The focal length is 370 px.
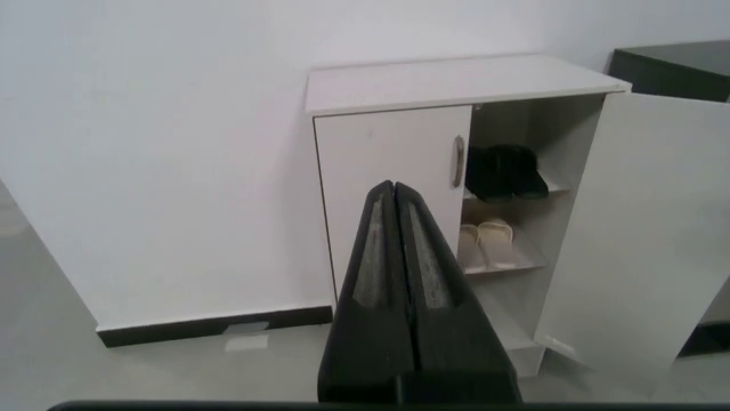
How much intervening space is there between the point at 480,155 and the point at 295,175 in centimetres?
42.2

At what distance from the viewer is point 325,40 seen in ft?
2.416

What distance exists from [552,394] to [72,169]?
1.270m

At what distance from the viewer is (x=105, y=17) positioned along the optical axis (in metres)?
0.676

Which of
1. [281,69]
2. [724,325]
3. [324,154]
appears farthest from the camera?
[724,325]

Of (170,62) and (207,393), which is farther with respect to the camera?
(207,393)

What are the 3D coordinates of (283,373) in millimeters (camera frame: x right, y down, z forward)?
(-223, 454, 1031)

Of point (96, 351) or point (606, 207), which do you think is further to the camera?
point (96, 351)

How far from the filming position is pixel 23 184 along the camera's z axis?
2.736 ft

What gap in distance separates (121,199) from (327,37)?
0.612 metres

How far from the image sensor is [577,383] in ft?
3.186

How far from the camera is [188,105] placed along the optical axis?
0.778 meters

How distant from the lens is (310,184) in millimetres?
885

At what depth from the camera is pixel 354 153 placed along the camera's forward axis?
0.607 meters

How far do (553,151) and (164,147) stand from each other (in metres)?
0.836

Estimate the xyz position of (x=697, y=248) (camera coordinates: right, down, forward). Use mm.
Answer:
(559, 64, 617)

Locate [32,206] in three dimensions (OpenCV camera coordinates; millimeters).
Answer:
(-775, -10, 863)

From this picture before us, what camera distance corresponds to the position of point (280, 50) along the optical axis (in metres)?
0.739

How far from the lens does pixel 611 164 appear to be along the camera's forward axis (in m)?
0.641

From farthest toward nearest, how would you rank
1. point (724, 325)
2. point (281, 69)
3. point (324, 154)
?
point (724, 325) → point (281, 69) → point (324, 154)

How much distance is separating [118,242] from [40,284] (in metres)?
0.548

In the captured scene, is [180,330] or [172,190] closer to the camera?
[172,190]

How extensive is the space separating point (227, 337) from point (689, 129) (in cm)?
118.8
